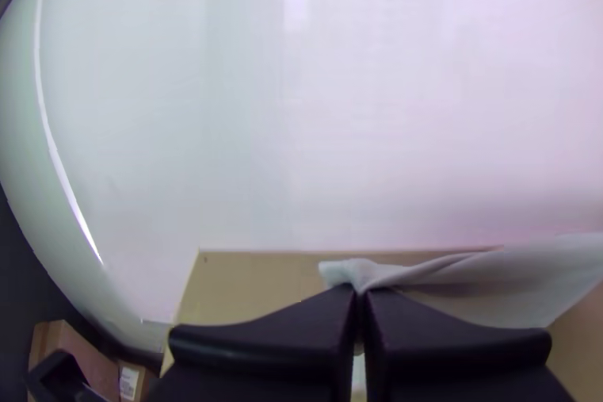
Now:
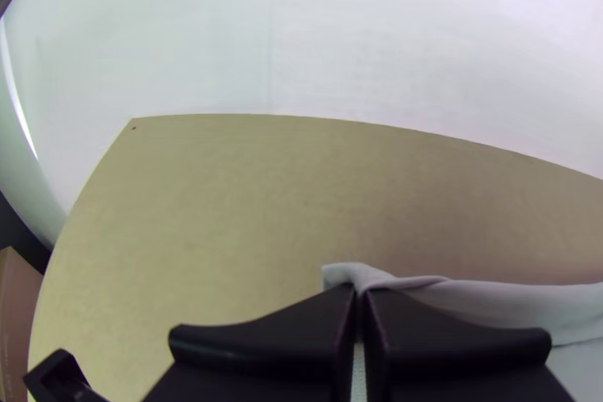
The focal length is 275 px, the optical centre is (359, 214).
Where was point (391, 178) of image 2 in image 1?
hidden
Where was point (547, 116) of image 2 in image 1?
[486, 219]
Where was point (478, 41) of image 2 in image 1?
[423, 192]
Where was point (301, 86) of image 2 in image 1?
[317, 236]
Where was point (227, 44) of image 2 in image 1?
[269, 214]
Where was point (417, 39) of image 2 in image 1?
[383, 201]
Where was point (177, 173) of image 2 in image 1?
[253, 295]
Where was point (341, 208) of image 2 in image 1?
hidden
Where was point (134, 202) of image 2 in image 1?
[230, 312]
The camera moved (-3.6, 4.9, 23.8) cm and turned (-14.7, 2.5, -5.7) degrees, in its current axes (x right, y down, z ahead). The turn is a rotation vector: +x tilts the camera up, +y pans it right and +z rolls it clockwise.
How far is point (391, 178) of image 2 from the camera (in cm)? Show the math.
Match in image 1: hidden, so can't triangulate
Depth by eye ≈ 27.8 cm
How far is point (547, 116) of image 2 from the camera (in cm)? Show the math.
Match in image 1: (486, 219)
Lens distortion: too large to triangulate
Depth by eye ≈ 34.8 cm
